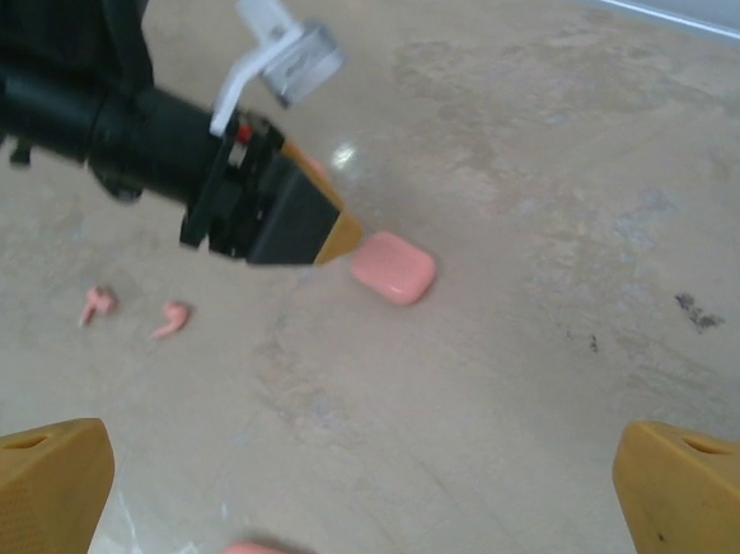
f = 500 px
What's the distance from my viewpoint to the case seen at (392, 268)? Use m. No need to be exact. 0.37 m, roughly.
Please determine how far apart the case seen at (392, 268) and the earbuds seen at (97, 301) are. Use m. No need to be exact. Around 0.24 m.
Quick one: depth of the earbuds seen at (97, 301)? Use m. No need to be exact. Roughly 0.40 m.
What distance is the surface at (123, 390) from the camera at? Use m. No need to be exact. Looks like 0.37 m.
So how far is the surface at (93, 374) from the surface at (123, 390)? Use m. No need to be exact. It's about 0.03 m.
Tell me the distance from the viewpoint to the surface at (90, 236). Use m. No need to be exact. About 0.44 m.
